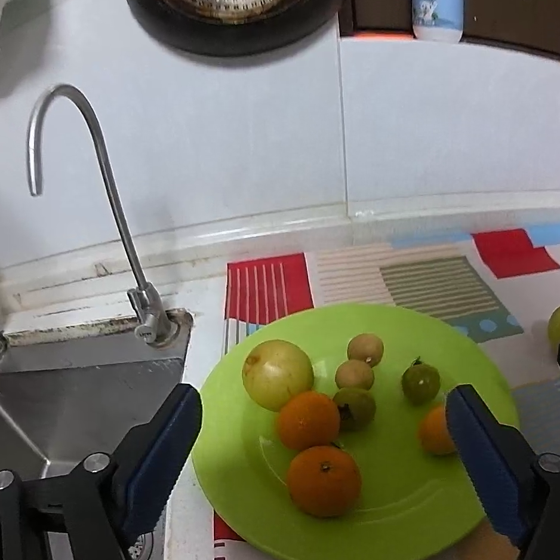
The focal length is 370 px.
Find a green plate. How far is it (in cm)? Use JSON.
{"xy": [418, 506], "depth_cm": 18.2}
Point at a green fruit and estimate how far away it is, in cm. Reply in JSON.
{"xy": [422, 380], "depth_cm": 24.2}
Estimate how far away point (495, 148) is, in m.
0.400
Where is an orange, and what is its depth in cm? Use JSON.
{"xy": [322, 479], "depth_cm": 17.5}
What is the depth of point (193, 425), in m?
0.104
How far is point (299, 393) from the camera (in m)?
0.226
